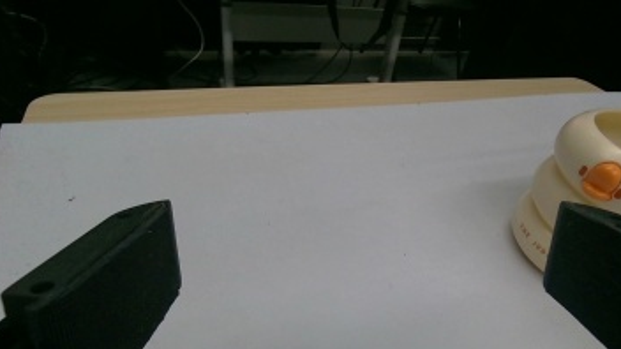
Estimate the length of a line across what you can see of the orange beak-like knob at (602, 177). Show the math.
Real size: about 2.1 cm
Edges: (602, 163), (602, 200)
Size in the image = 200 - 163 = 37 px
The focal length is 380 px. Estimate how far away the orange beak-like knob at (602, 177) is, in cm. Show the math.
Distance from the camera = focal length * real size / size in the image = 380 * 2.1 / 37 = 21.6 cm
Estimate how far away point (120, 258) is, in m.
0.069
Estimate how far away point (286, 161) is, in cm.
33.1
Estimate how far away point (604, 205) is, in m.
0.215
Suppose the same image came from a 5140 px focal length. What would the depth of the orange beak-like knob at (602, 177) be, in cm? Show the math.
Distance from the camera = focal length * real size / size in the image = 5140 * 2.1 / 37 = 291.7 cm
